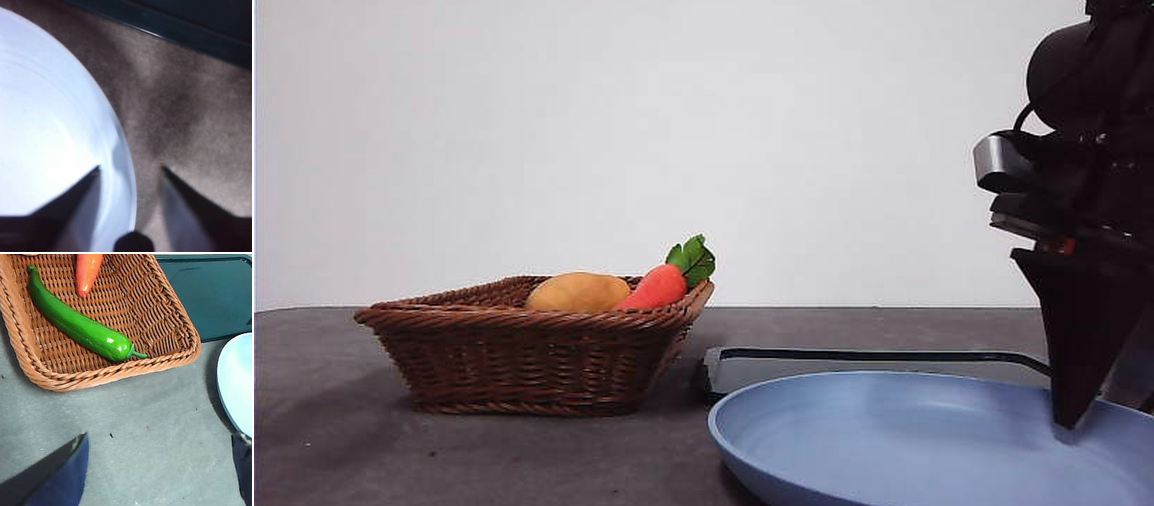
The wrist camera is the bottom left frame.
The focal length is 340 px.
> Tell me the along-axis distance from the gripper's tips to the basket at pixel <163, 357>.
About 0.212 meters.
